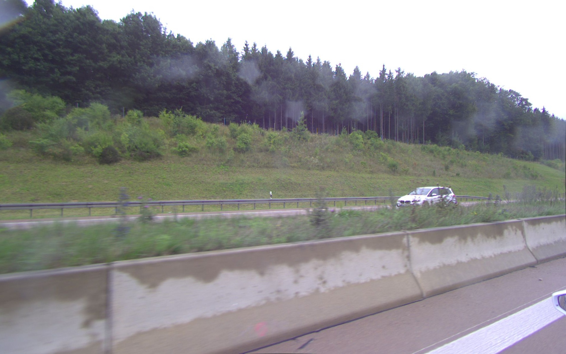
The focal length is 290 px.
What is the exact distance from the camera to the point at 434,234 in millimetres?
4385

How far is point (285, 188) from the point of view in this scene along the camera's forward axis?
31.1m

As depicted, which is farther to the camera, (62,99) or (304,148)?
(304,148)

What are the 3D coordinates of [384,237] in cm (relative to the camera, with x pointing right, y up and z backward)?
(129, -73, -379)

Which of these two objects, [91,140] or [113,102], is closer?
[91,140]

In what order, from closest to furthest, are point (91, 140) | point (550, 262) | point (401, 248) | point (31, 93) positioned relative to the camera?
point (401, 248) < point (550, 262) < point (91, 140) < point (31, 93)

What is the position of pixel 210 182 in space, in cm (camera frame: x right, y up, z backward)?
(-731, -29, -2823)

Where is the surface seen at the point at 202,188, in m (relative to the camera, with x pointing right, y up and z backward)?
(-7.56, -0.86, -26.72)

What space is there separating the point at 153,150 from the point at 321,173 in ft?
66.5

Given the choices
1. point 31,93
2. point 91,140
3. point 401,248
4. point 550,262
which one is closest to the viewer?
point 401,248

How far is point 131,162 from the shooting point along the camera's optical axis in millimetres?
28079

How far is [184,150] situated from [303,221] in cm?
3126

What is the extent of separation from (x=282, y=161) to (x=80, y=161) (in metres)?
21.7

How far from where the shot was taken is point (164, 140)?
1354 inches

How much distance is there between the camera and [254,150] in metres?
40.0

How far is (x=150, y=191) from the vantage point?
2406 cm

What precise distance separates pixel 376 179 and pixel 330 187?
34.4 feet

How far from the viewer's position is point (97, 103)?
112 feet

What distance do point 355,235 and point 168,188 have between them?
78.7 ft

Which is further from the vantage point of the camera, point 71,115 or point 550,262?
point 71,115

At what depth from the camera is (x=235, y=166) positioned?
3351 centimetres

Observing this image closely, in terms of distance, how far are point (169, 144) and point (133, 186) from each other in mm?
11028

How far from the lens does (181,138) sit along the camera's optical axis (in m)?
34.6
